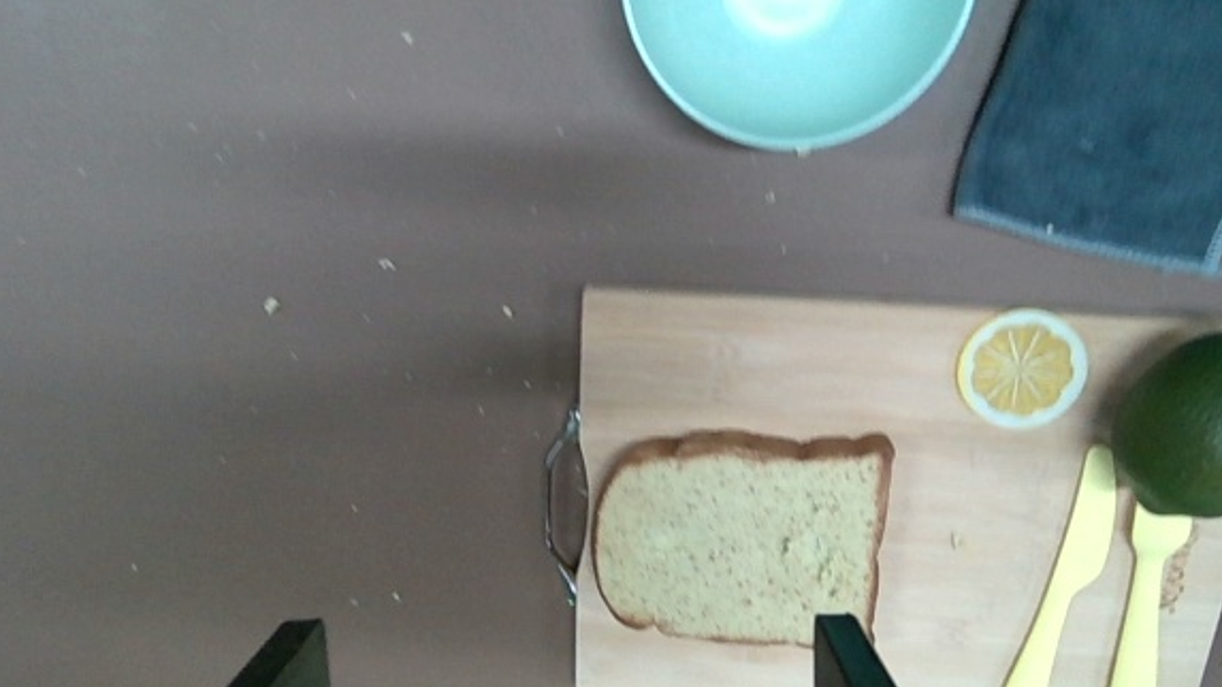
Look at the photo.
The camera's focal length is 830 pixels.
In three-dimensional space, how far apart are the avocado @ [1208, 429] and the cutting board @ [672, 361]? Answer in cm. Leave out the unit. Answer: 22.4
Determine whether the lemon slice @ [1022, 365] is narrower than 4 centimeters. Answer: no
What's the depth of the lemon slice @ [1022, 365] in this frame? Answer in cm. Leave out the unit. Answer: 38.2
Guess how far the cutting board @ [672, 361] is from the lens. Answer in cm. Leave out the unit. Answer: 40.1
